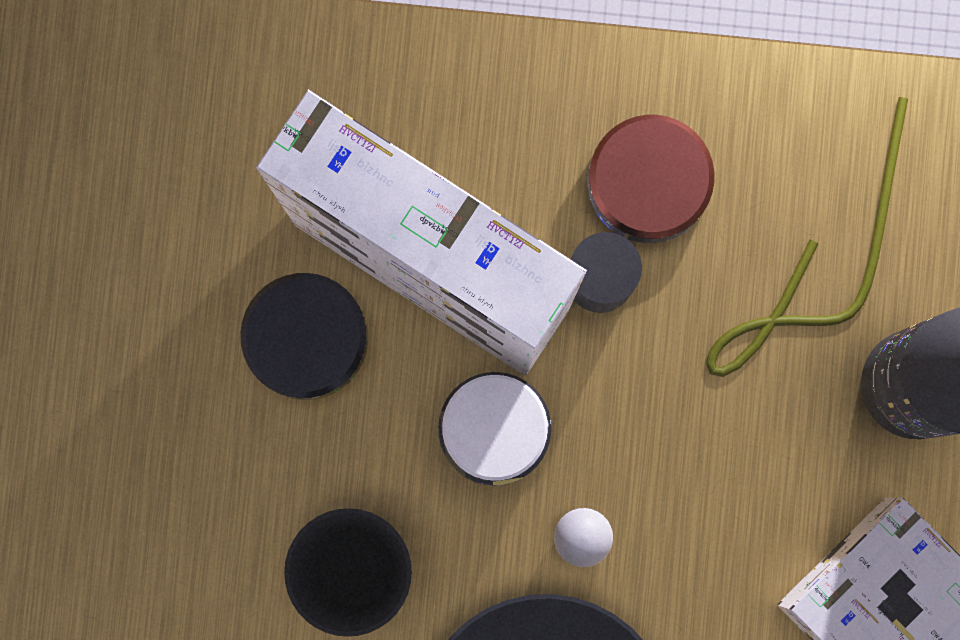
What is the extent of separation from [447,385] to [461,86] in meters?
0.21

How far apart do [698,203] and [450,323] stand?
186 millimetres

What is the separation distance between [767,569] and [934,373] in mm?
252

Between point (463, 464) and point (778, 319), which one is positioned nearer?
point (463, 464)

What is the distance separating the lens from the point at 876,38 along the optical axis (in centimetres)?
230.4

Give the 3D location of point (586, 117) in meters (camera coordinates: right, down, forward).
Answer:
(0.074, -0.140, 1.584)

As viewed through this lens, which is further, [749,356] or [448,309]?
[749,356]

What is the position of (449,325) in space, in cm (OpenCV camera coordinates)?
(-2.1, 0.4, 156.1)

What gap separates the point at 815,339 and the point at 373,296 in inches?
12.04

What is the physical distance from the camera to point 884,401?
1495 millimetres

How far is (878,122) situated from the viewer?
5.197 ft

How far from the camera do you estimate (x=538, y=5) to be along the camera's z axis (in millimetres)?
2307

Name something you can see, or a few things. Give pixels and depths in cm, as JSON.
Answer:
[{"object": "ball", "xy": [583, 537], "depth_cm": 152.2}, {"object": "cylinder", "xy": [606, 271], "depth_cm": 150.2}]

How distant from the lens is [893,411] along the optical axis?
148.5 centimetres

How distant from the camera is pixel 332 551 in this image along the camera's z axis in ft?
5.11

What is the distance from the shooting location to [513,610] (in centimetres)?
152.5

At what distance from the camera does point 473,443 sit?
144.0 centimetres

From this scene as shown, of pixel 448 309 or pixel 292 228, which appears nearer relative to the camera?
pixel 448 309
